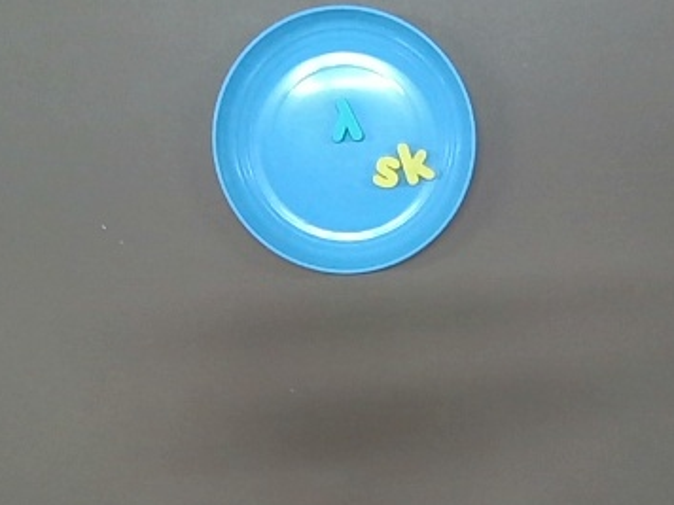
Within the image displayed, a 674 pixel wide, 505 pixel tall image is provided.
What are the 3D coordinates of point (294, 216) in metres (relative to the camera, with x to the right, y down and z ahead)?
(-0.032, -0.028, 0.582)

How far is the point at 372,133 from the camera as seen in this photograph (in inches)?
22.38

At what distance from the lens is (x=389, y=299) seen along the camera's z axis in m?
0.593

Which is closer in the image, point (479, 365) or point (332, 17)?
point (332, 17)

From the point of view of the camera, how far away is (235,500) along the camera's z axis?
0.630 m

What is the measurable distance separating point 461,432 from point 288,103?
0.302m

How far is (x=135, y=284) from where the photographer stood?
23.84 inches

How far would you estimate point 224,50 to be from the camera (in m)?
0.571

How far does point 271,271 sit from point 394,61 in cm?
18.9

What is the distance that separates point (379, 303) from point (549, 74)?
22.1cm

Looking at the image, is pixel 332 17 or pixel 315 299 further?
pixel 315 299

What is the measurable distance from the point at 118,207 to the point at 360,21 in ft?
0.780

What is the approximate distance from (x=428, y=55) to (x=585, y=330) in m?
0.252

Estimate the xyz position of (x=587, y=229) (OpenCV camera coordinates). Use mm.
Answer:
(200, -18, 573)

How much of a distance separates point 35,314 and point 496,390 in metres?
0.386

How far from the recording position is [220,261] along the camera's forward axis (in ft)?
1.961

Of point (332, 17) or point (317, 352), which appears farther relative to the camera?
point (317, 352)

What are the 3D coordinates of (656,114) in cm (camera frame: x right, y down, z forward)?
(24.6, -10.7, 55.6)

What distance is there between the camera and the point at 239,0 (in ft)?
1.853

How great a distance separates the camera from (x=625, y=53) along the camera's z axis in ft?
1.806

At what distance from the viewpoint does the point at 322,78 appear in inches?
22.20
